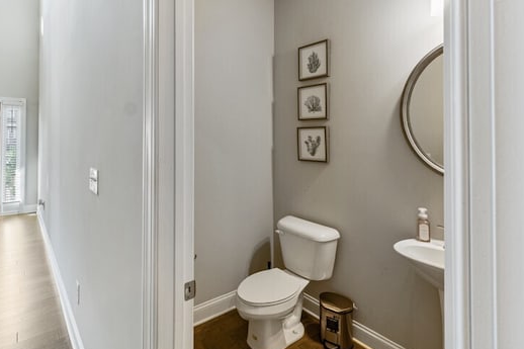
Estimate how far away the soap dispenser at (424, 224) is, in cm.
171.5
